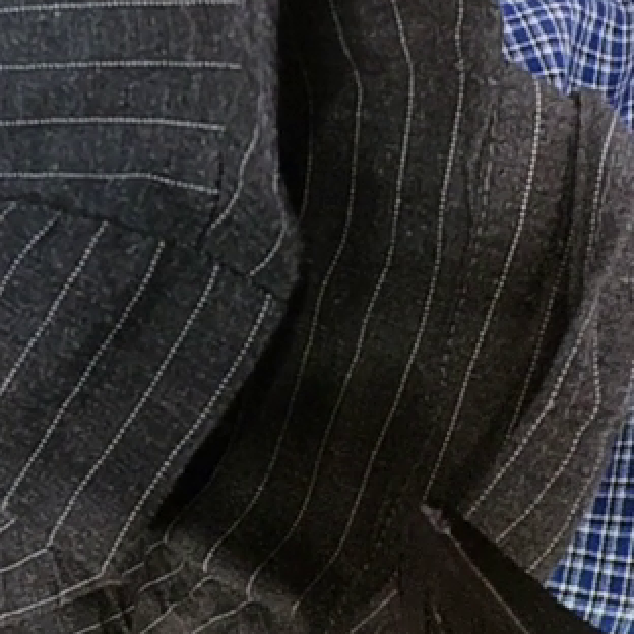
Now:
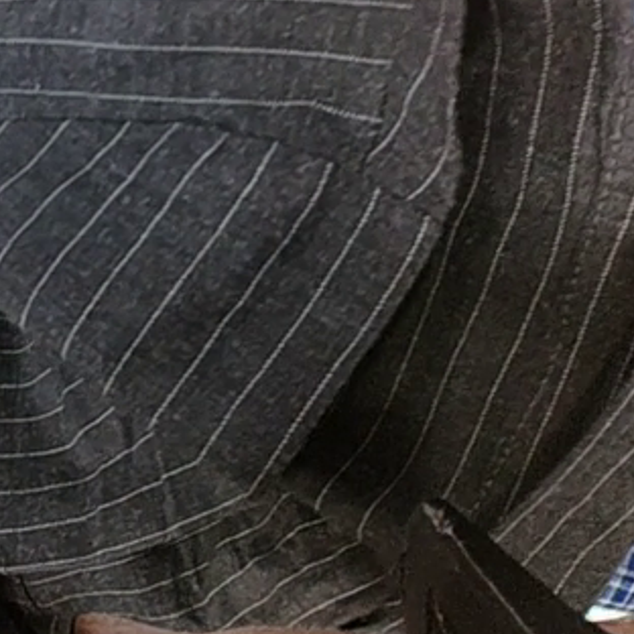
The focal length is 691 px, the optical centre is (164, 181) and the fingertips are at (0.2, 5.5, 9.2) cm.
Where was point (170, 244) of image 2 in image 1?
[4, 331]
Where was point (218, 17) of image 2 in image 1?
[50, 88]
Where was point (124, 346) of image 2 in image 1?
out of view
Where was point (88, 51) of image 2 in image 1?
out of view
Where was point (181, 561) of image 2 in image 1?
[109, 605]
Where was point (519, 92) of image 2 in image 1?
[383, 139]
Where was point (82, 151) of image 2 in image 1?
out of view
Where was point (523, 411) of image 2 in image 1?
[406, 473]
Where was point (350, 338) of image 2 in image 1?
[189, 425]
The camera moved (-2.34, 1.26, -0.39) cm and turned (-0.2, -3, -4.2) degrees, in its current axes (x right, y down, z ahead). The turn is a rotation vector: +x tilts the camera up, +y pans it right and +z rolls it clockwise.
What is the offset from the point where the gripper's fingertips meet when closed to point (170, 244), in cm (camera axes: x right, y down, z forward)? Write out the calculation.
Match in image 1: (4, 331)
Lens distortion: small
Without the rotation = (4, 331) rotated by (0.2, 3, 4.2) degrees = (31, 316)
Disparity in x = 31 - 170 = -139 px
Pixels from centre = 31 - 164 = -133 px
Depth = (focal length * move right - pixels from centre * move ahead) / disparity = (691 * (-2.34) - (-133) * (-0.39)) / (-139) = (-1616.94 - 51.87) / (-139) = -1668.81 / (-139) = 12.0 cm
Right of the camera = (x - centre x) * depth / focal length = (170 - 164) * 12.0 / 691 = 0.1 cm
Down from the camera = (y - centre y) * depth / focal length = (244 - 181) * 12.0 / 691 = 1.1 cm
Offset = (right, down, depth) - fingertips = (0.1, 1.1, 12.0) - (0.2, 5.5, 9.2) = (-0.1, -4.4, 2.8) cm
Is that point where the fingertips would close? no
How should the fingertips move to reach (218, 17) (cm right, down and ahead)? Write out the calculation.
Match in image 1: (50, 88)
Lens distortion: small
Without the rotation = (50, 88) rotated by (0.2, 3, 4.2) degrees = (94, 79)
Disparity in x = 94 - 218 = -124 px
Pixels from centre = 94 - 164 = -70 px
Depth = (focal length * move right - pixels from centre * move ahead) / disparity = (691 * (-2.34) - (-70) * (-0.39)) / (-124) = (-1616.94 - 27.3) / (-124) = -1644.24 / (-124) = 13.3 cm
Right of the camera = (x - centre x) * depth / focal length = (218 - 164) * 13.3 / 691 = 1.0 cm
Down from the camera = (y - centre y) * depth / focal length = (17 - 181) * 13.3 / 691 = -3.2 cm
Offset = (right, down, depth) - fingertips = (1.0, -3.2, 13.3) - (0.2, 5.5, 9.2) = (0.8, -8.7, 4.1) cm
Is that point where the fingertips would close? no
